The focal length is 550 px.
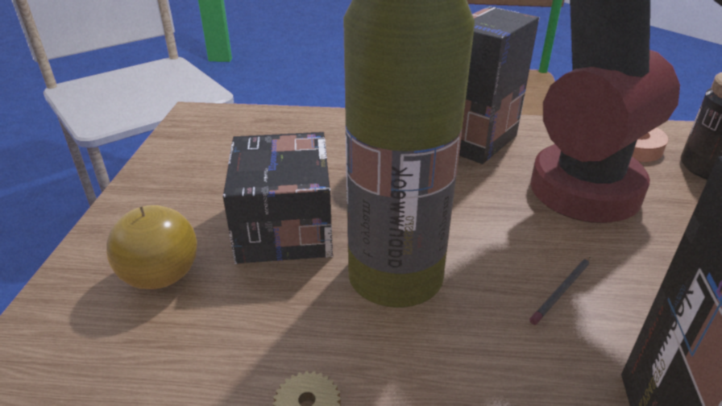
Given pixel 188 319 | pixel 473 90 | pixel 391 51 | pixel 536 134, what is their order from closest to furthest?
pixel 391 51, pixel 188 319, pixel 473 90, pixel 536 134

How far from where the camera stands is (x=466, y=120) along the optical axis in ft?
2.102

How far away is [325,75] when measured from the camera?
286.6 centimetres

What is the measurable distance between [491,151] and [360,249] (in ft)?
0.937

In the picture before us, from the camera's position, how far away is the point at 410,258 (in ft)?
1.431

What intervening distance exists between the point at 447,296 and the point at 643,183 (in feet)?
0.821

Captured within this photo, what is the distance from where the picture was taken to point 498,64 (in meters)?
0.582

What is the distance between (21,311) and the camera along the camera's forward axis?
465mm

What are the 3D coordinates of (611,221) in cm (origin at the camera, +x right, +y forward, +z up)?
(25.5, 55.7, -1.9)

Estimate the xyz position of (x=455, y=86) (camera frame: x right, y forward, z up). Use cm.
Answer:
(6.3, 36.3, 7.7)

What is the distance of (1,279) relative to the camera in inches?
64.06

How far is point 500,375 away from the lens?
412 millimetres

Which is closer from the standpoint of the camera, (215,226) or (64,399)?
(64,399)

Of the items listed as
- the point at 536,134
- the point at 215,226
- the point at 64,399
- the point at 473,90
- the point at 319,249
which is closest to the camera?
the point at 64,399

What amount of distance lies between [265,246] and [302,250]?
3.5 cm

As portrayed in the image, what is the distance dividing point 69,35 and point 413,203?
1.572 metres

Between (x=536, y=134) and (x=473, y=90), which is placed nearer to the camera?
(x=473, y=90)

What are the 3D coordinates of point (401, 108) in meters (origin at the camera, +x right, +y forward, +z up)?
(0.027, 0.359, 0.062)

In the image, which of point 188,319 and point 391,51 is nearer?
point 391,51

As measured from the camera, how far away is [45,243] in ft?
5.773

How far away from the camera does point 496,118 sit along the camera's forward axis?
63.5 cm

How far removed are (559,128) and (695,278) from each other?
0.851 ft

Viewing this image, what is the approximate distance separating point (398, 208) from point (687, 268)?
188mm
